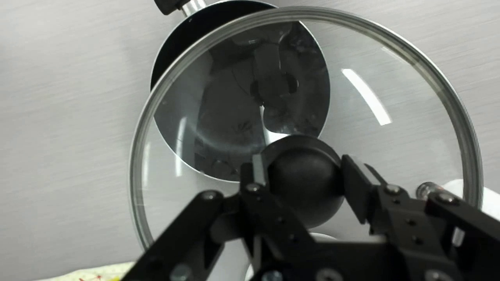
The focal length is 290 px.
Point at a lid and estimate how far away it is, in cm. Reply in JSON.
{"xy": [302, 70], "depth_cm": 21.9}
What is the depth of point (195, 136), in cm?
22.3
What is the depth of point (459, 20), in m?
0.457
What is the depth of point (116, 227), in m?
0.534
